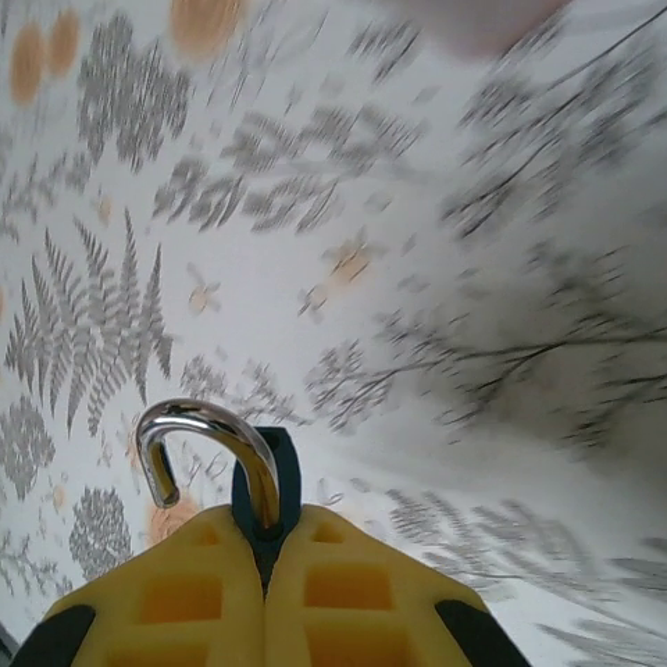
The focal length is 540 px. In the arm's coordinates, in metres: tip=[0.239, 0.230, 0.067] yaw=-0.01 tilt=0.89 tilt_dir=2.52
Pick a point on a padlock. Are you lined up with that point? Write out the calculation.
Padlock: at (260, 480)
Going straight down, the gripper lands at: (422, 480)
Offset right in the picture ≈ 0.007 m (measured in the arm's xy plane; from this camera angle, the point appears left of the landing spot)
Offset up in the picture ≈ 0.013 m
Picture right, in the arm's axes = (cos(yaw), sin(yaw)) = (cos(-0.01), sin(-0.01)) = (1.000, -0.010)
Picture up, in the arm's axes = (-sin(yaw), cos(yaw)) = (0.010, 1.000)
Move = offset right * picture right + offset up * picture up = 0.007 * (1.000, -0.010) + 0.013 * (0.010, 1.000) = (0.007, 0.013) m
Target = tip + move = (0.239, 0.230) + (0.007, 0.013) = (0.246, 0.243) m
Length of the move = sqrt(0.007^2 + 0.013^2) = 0.015 m
Lined up (within 0.02 m)? 0.015 < 0.02, so yes
